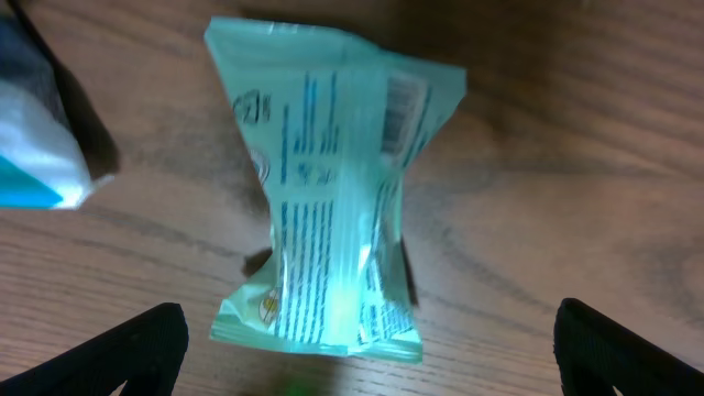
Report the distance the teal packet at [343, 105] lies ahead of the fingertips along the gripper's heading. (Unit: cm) 3.5
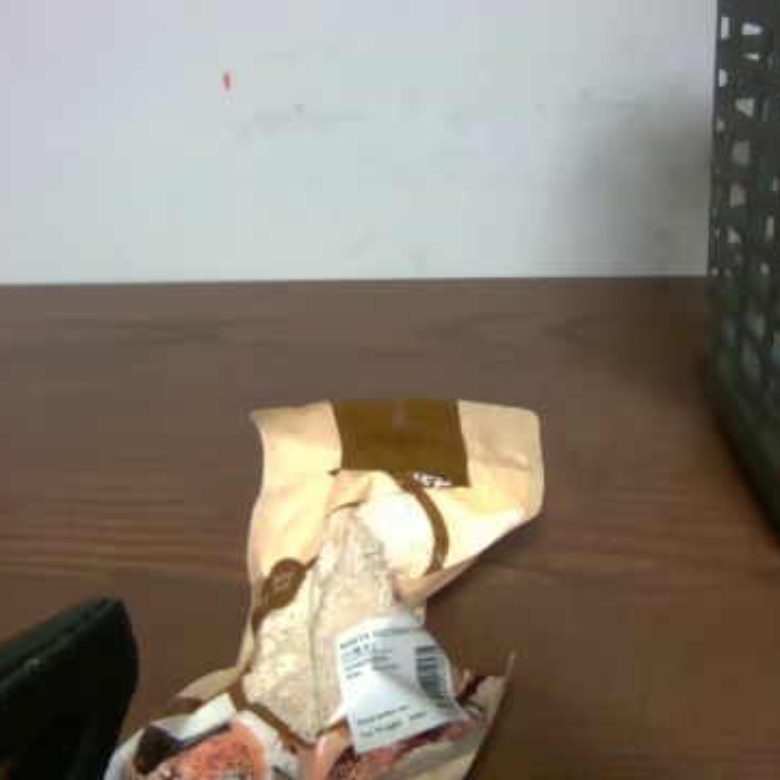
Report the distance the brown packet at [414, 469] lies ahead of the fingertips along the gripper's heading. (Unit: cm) 21.7
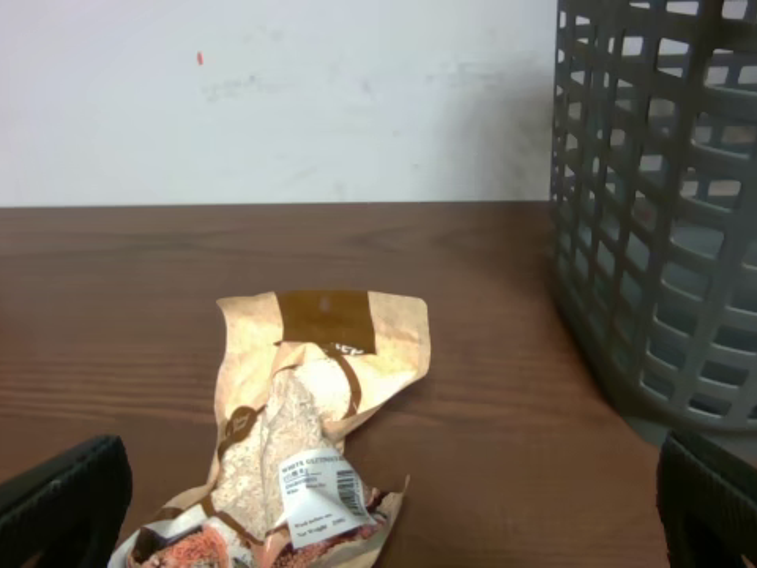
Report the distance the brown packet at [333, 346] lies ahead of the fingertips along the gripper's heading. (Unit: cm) 21.3
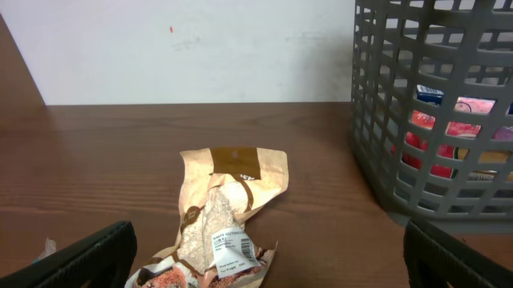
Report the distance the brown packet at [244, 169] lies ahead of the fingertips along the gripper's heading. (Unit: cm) 21.8
